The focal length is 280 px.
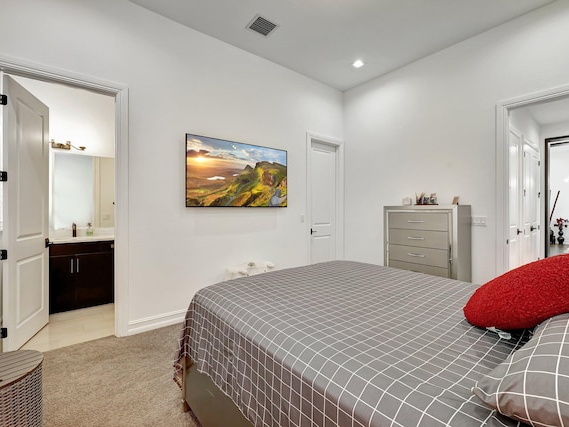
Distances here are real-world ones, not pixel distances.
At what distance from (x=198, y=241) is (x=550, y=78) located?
383cm

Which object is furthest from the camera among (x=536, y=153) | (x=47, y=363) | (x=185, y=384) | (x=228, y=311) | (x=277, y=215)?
(x=536, y=153)

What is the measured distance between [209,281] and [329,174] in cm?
246

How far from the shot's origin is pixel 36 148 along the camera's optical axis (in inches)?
109

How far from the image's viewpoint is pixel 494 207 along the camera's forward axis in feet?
9.50

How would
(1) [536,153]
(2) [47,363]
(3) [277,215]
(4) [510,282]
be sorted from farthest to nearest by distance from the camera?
(1) [536,153], (3) [277,215], (2) [47,363], (4) [510,282]

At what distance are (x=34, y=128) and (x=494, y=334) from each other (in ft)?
12.6

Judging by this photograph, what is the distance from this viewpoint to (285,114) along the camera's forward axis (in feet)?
12.5

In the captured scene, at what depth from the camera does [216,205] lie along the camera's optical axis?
10.4 ft

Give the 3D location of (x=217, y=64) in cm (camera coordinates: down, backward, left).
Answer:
(-171, -323, 77)

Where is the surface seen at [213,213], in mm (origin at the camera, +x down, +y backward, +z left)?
(-1, -3215, 808)

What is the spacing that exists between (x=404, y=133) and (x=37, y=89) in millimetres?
4547

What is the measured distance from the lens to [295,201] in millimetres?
3932

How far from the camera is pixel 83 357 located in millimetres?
2303

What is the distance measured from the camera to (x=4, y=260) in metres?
2.25

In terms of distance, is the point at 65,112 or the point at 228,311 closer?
the point at 228,311

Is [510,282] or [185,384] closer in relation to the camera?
[510,282]

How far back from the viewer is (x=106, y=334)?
276 cm

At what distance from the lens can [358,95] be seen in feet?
14.0

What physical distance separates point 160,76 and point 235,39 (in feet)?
3.22

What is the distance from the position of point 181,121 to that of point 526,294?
3.08 m

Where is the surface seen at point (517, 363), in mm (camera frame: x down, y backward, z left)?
(376, -681, -585)

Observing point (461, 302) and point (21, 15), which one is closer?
point (461, 302)
